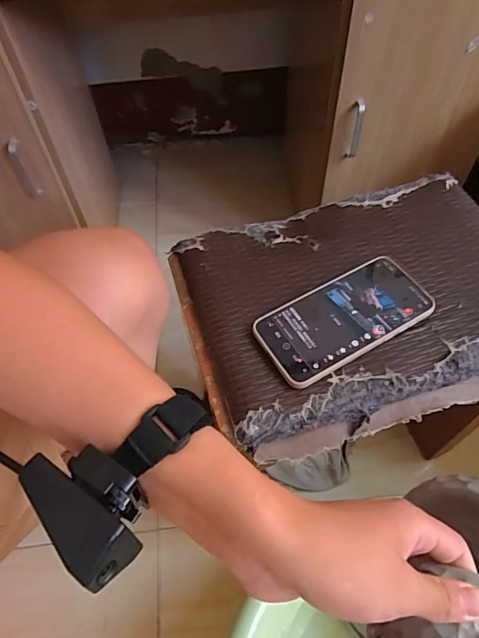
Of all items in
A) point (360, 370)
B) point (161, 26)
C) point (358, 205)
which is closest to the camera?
point (360, 370)

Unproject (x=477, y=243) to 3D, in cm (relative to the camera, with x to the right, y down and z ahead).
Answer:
(26.0, -8.3, 46.5)

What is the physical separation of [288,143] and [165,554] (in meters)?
1.21

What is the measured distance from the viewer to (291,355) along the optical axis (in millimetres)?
384

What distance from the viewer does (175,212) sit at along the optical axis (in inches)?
47.16

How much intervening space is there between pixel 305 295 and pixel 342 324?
4.8cm

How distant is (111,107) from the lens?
4.156ft

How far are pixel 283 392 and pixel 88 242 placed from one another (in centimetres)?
20.4

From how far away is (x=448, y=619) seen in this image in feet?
0.73

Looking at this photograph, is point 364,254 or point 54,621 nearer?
point 364,254

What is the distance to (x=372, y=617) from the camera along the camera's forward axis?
203 millimetres

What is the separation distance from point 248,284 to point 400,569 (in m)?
0.29

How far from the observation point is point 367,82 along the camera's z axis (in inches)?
27.93

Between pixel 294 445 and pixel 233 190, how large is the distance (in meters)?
1.01

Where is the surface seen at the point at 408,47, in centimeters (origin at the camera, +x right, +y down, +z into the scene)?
(26.1, -42.0, 65.8)

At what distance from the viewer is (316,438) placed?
1.252ft

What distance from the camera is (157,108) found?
1298mm

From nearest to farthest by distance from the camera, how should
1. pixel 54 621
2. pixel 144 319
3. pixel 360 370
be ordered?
pixel 144 319 → pixel 360 370 → pixel 54 621

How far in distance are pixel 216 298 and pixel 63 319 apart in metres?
0.20

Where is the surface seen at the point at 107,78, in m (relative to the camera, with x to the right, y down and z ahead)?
(-0.368, -0.671, 1.185)

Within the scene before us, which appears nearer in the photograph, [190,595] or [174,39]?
[190,595]

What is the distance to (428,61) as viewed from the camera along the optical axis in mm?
678

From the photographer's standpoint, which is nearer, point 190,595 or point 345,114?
point 190,595
